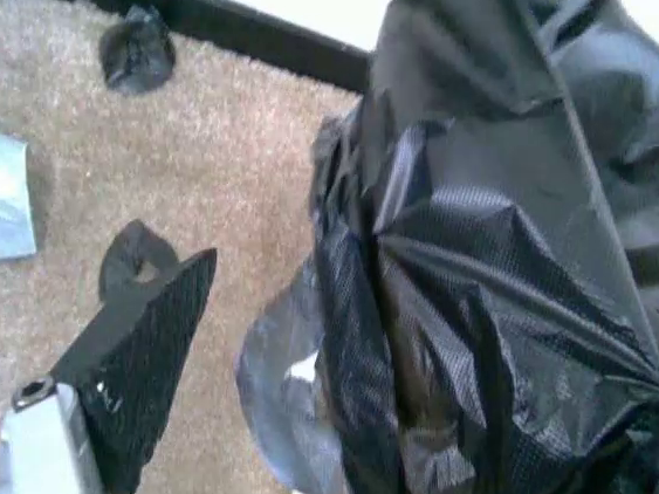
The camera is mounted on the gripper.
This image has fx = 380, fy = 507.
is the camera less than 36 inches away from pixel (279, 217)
yes
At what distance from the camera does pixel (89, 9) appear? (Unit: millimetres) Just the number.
401
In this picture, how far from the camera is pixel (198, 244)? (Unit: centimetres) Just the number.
37.4
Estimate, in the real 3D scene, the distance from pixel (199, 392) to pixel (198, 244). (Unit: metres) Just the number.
0.107
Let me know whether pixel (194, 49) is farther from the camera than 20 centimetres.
yes
